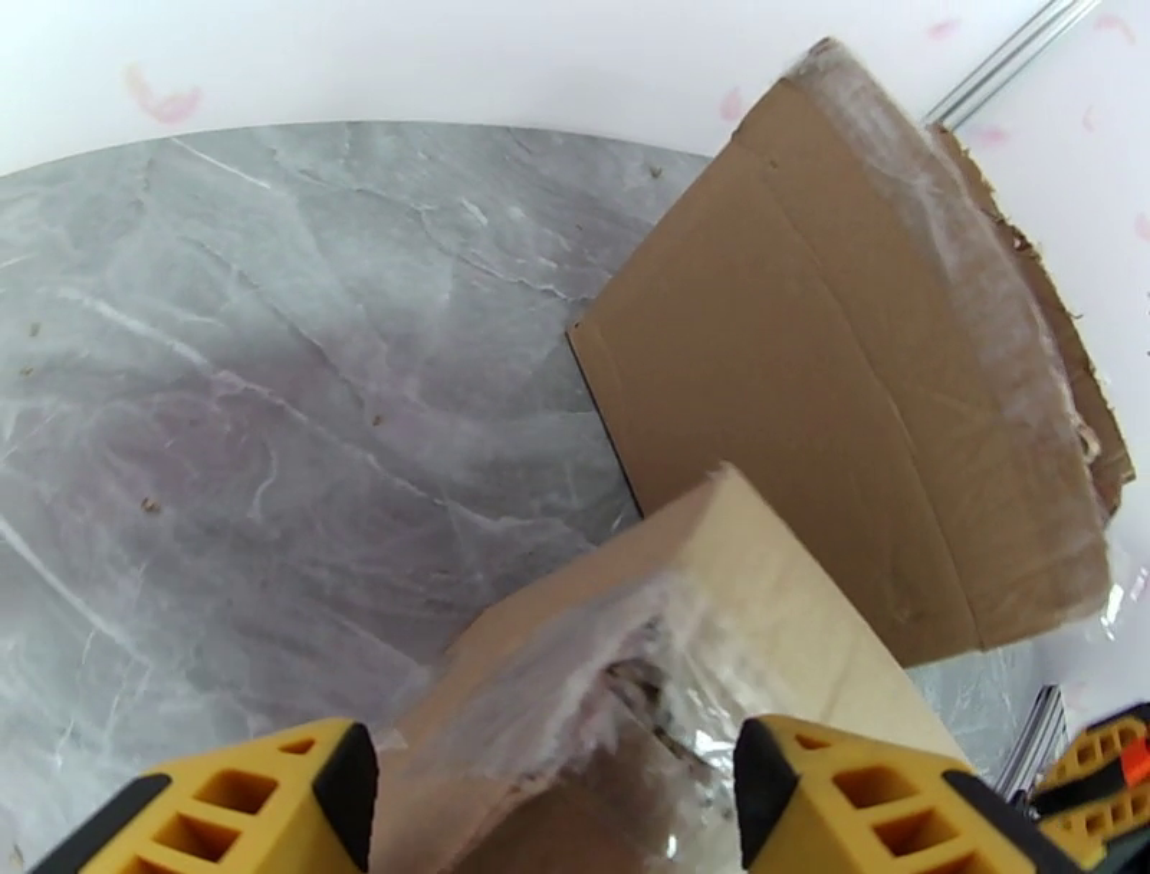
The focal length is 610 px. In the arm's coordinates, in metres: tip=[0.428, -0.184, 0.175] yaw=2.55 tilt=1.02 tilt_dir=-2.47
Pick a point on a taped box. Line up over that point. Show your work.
Taped box: at (835, 322)
Spot straight below the gripper: (572, 747)
Error right in the image ≈ 0.116 m
Error up in the image ≈ 0.138 m
Image right, in the arm's axes = (cos(yaw), sin(yaw)) = (cos(2.55), sin(2.55)) = (-0.830, 0.558)
Image up, in the arm's axes = (-sin(yaw), cos(yaw)) = (-0.558, -0.830)
Move = error right * image right + error up * image up = 0.116 * (-0.830, 0.558) + 0.138 * (-0.558, -0.830) = (-0.173, -0.050) m
Goal = tip + move = (0.428, -0.184) + (-0.173, -0.050) = (0.255, -0.234) m
Distance to move = sqrt((-0.173)^2 + (-0.050)^2) = 0.180 m
Lined up to begin with (within 0.02 m)? 0.180 >= 0.02, so no
